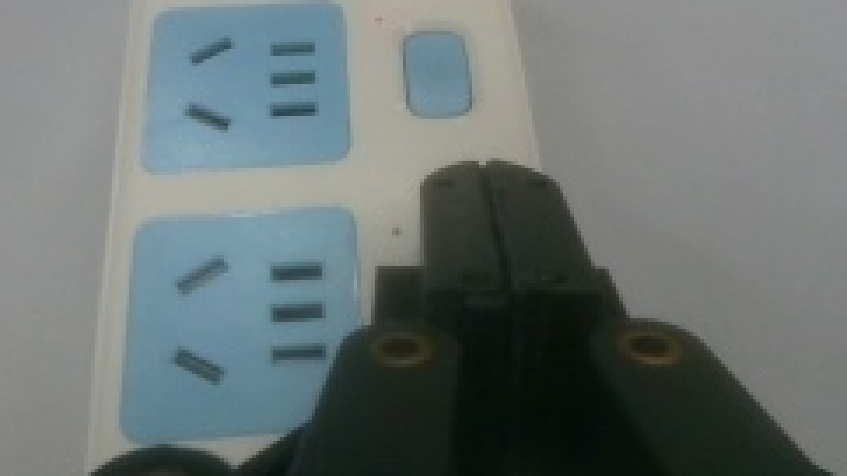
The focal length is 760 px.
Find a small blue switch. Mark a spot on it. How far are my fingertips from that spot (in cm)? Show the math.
Where the fingertips would meet: pixel (475, 219), depth ≈ 11.2 cm
Small blue switch: pixel (432, 71), depth ≈ 13.5 cm
Ahead = object depth − fingertip depth = 13.5 − 11.2 = 2.3 cm
Right of the fingertips ≈ -0.6 cm
Down from the fingertips ≈ -2.5 cm
Total distance = √(ahead² + right² + down²) = √(2.3² + (-0.6)² + (-2.5)²) = 3.4 cm
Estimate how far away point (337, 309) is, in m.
0.11
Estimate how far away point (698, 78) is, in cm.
17.1
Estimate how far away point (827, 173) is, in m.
0.16
